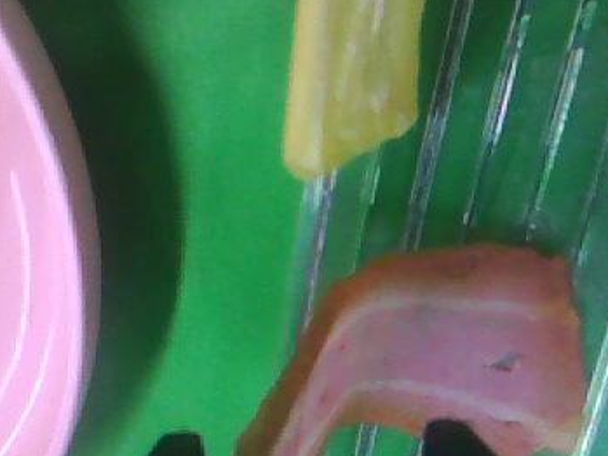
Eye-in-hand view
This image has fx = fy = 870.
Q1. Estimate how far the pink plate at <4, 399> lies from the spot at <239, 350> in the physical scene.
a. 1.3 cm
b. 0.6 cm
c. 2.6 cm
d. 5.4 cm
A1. d. 5.4 cm

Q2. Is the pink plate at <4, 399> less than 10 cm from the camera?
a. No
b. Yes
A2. a. No

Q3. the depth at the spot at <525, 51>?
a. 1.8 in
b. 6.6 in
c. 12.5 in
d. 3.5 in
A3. b. 6.6 in

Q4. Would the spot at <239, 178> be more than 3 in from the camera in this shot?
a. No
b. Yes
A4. b. Yes

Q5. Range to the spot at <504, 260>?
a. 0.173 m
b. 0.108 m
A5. a. 0.173 m

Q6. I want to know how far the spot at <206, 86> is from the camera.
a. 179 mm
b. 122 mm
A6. a. 179 mm

